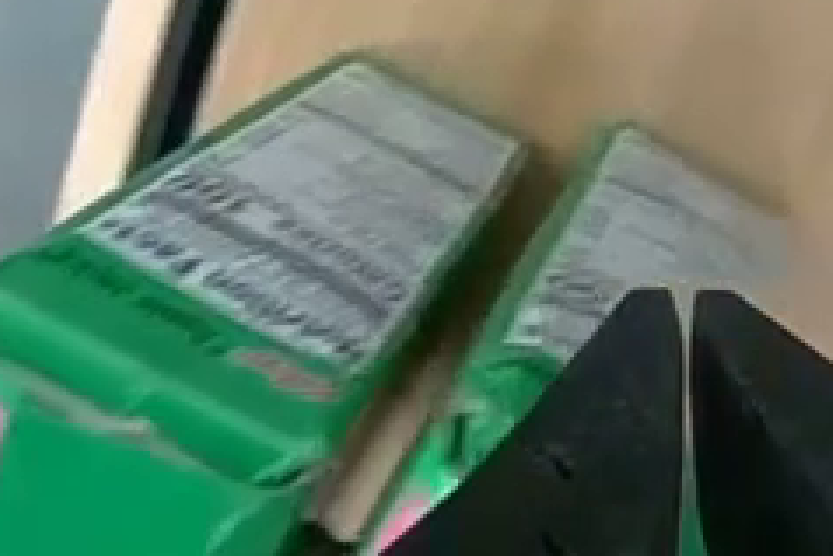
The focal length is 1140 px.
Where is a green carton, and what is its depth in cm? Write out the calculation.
Location: (169, 351)
Edge pixels: (30, 251), (340, 442)
Size in pixels = √((340 − 30)² + (442 − 251)²) = 364 px
Real size ≈ 3.8 cm
Distance from the camera = focal length × real size ÷ size in pixels = 1140 × 3.8 ÷ 364 = 11.9 cm
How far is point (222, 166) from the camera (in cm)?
15.1
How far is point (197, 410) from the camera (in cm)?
11.0
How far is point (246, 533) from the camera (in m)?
0.110
